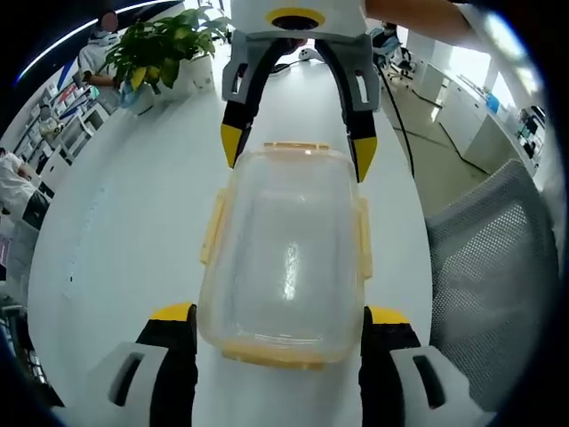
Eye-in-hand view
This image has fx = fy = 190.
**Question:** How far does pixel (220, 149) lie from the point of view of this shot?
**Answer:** 28.0cm

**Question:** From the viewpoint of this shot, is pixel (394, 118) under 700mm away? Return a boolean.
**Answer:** false

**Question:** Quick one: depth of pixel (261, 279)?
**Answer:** 18.3cm

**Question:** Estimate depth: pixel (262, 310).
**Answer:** 16.8cm

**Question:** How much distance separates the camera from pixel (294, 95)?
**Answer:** 36.3cm

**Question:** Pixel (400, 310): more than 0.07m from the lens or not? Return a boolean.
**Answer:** true

